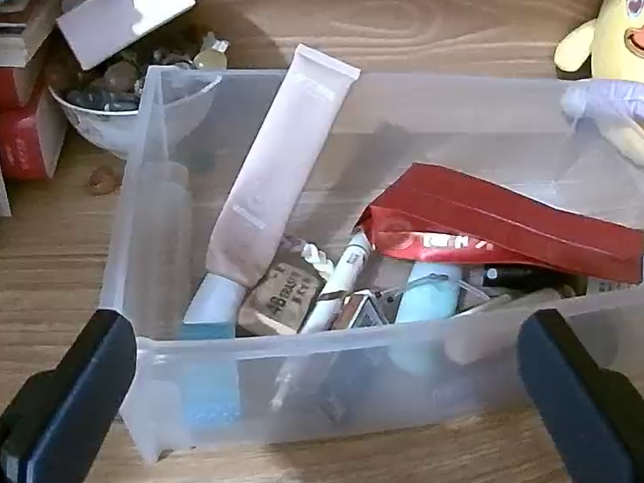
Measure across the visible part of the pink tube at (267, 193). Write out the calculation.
Real size ~ 2.9 cm
Endpoints: (236, 178), (295, 206)
Size in pixels = sqrt((295 - 236)**2 + (206 - 178)**2) = 65 px
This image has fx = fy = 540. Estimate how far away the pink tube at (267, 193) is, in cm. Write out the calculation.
Distance = focal length * real size / size in pixels = 540 * 2.9 / 65 = 24.1 cm
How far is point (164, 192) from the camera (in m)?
0.246
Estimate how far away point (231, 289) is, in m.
0.209
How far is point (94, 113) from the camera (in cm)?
26.2
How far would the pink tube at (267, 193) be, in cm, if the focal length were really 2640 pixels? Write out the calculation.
Distance = focal length * real size / size in pixels = 2640 * 2.9 / 65 = 117.8 cm
